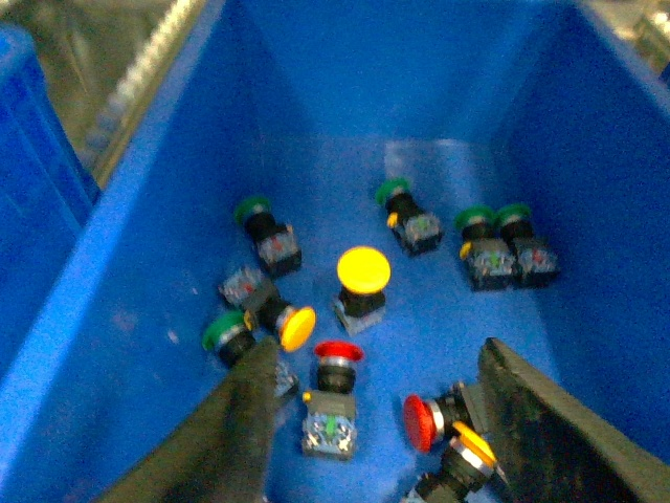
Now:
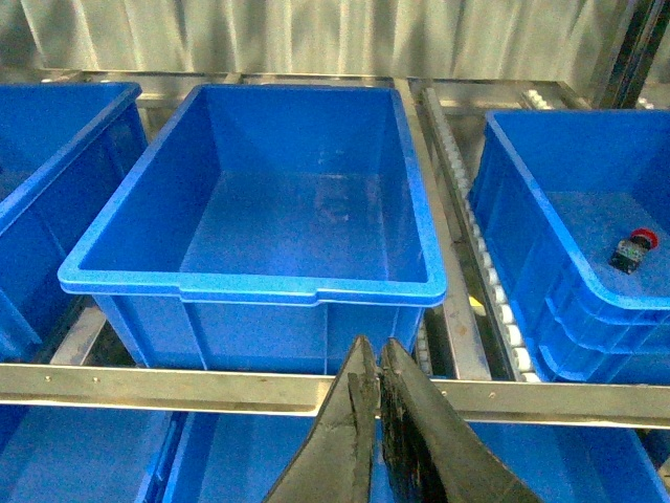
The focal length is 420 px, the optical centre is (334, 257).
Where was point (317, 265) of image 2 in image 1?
hidden
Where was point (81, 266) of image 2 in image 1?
out of view
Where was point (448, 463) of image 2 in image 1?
on the gripper
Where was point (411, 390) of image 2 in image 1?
on the gripper
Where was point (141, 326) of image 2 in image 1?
out of view
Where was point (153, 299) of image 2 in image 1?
out of view
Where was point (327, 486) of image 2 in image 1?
on the gripper
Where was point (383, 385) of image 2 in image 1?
on the gripper
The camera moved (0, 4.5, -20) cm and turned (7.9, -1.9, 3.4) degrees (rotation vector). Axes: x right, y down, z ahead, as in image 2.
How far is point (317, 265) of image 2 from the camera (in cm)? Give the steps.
In image 1: hidden, so can't triangulate
Depth: about 64.0 cm
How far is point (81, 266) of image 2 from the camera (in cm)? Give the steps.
In image 1: out of view, so can't triangulate
Depth: about 38.1 cm
